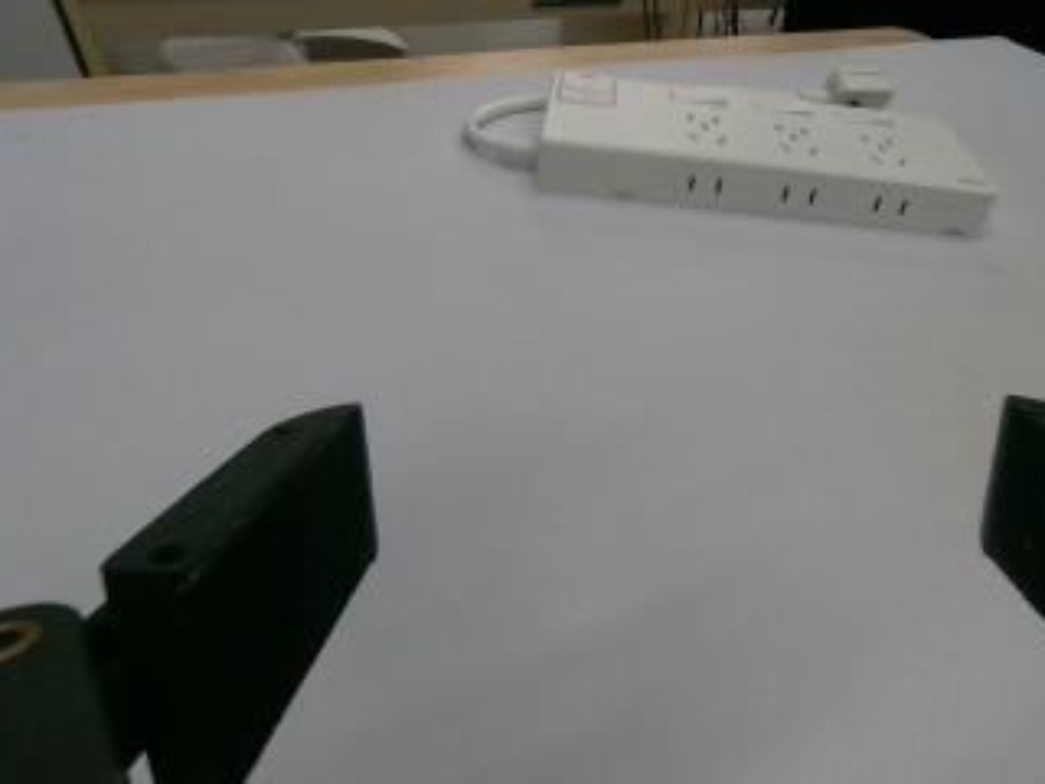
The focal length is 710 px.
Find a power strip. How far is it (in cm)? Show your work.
Position in the image: (716, 148)
Edge pixels: (544, 126), (983, 174)
Size in pixels = √((983 − 544)² + (174 − 126)²) = 442 px
Real size ≈ 20.9 cm
Depth = focal length × real size ÷ size in pixels = 710 × 20.9 ÷ 442 = 33.6 cm
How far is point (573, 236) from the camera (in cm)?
30.3
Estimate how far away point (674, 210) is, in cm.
32.9
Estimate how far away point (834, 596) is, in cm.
18.7
